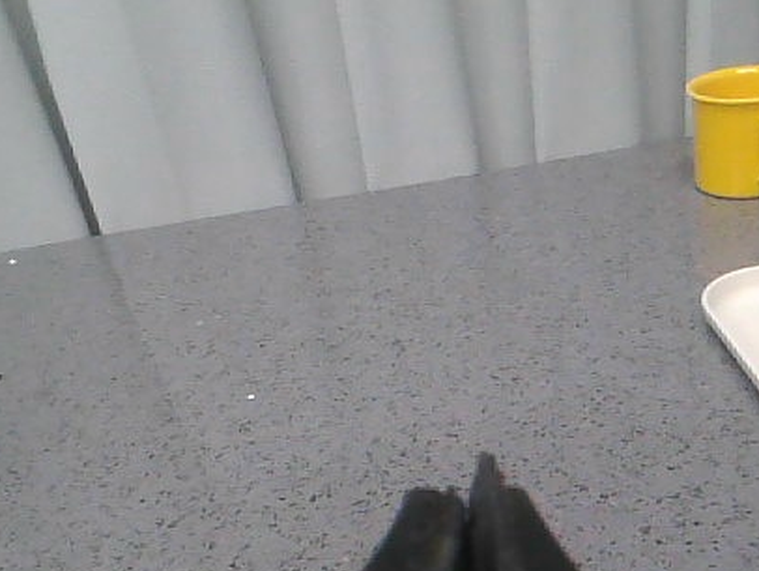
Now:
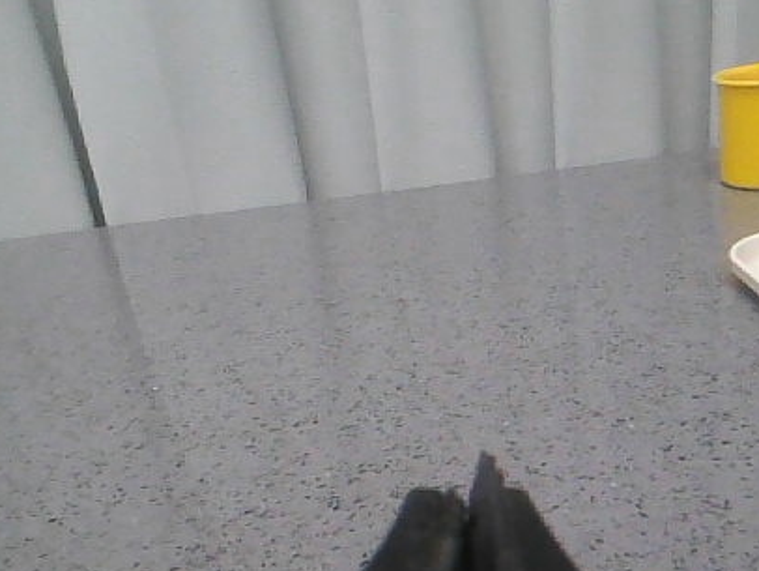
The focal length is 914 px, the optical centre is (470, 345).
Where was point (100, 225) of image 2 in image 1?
[95, 234]
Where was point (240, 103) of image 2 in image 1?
[225, 111]
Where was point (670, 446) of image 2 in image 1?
[647, 527]
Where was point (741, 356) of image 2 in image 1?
[711, 418]
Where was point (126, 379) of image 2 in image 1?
[146, 436]
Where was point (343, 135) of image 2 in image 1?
[327, 136]
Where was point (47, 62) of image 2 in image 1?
[31, 74]
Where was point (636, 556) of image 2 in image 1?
out of view
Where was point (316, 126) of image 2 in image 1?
[301, 128]
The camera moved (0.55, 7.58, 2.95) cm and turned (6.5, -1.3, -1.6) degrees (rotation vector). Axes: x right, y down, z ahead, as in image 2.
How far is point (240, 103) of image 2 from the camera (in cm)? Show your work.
Match in image 1: (225, 111)
Lens distortion: small
Corrected for the turn = (225, 111) rotated by (-6.5, 1.3, 1.6) degrees = (257, 214)
Disparity in y = 214 - 103 = 111 px
Pixels from centre = 214 - 345 = -131 px
Depth = (focal length · move down - pixels from centre · move ahead) / disparity = (914 · 7.58 - (-131) · 2.95) / 111 = (6928.12 - (-386.45)) / 111 = 7314.57 / 111 = 65.9 cm
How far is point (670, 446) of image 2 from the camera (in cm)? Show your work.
Match in image 1: (647, 527)
Lens distortion: small
Corrected for the turn = (647, 527) rotated by (-6.5, 1.3, 1.6) degrees = (668, 644)
Disparity in y = 644 - 446 = 198 px
Pixels from centre = 644 - 345 = 299 px
Depth = (focal length · move down - pixels from centre · move ahead) / disparity = (914 · 7.58 - 299 · 2.95) / 198 = (6928.12 - 882.05) / 198 = 6046.07 / 198 = 30.5 cm
